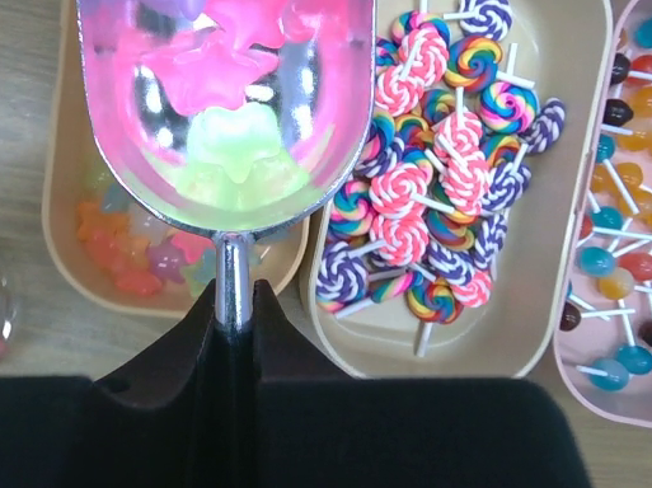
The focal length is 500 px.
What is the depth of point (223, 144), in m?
0.103
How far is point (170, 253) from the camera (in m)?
0.224
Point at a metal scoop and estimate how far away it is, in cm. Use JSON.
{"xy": [229, 122], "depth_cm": 10.2}
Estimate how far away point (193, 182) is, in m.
0.105
